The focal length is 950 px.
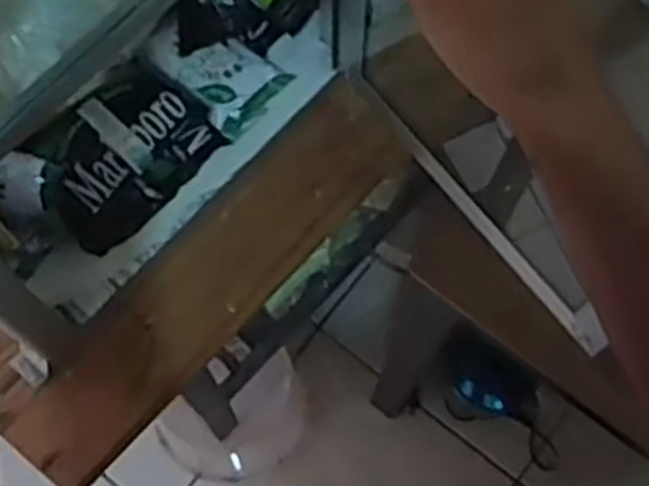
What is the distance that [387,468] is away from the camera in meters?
1.491

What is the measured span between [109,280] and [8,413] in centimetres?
12.4

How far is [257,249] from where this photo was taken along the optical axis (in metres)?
0.744

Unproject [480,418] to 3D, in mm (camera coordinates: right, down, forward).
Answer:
(241, 271, 1474)

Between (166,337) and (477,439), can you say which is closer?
(166,337)

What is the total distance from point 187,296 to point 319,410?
0.804m

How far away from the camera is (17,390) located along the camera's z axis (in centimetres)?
69.8

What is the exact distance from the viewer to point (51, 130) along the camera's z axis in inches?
26.12

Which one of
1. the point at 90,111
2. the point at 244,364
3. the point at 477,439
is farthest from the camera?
the point at 477,439

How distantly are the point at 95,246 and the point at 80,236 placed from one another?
0.49 inches

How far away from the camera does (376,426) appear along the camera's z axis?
1494 mm

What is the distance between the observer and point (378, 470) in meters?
1.492

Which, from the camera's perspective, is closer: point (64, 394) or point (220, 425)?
point (64, 394)

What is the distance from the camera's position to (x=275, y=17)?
0.701 m

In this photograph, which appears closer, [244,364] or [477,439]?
[244,364]

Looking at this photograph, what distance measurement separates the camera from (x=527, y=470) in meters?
1.473

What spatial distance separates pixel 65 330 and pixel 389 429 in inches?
34.31

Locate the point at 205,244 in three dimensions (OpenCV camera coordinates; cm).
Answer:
(-9.4, 0.1, 75.0)

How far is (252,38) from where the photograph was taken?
734mm

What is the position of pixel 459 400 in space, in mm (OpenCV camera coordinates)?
(209, 245, 1477)

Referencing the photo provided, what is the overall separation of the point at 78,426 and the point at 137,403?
4.5cm

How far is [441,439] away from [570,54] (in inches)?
48.88

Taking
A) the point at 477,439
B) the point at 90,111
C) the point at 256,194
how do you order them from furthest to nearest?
1. the point at 477,439
2. the point at 256,194
3. the point at 90,111
